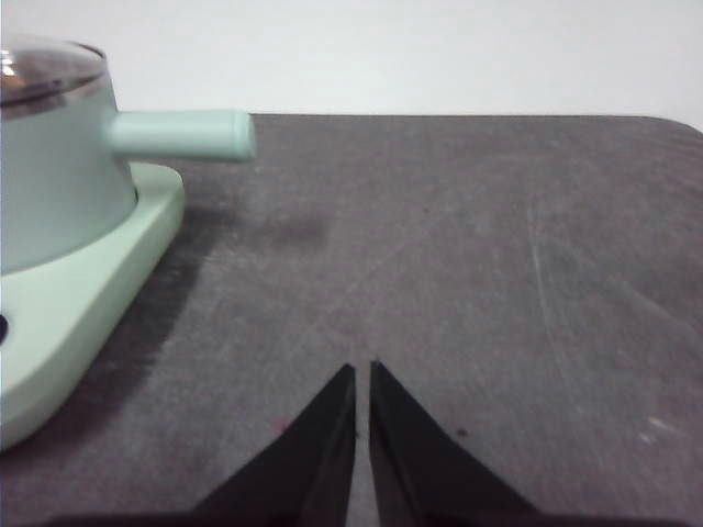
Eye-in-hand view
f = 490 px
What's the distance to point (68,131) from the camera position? Maybe 26.2 centimeters.
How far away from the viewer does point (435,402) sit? Approximately 26.6 centimeters.
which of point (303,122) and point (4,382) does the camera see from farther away It would be point (303,122).
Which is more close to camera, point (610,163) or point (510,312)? I'd say point (510,312).
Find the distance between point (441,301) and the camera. 34.0 centimeters from the camera.
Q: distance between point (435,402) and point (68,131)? Looks like 24.2 centimeters.
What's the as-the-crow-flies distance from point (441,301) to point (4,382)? Somewhere around 24.4 centimeters.
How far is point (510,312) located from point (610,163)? About 31.6 centimeters.
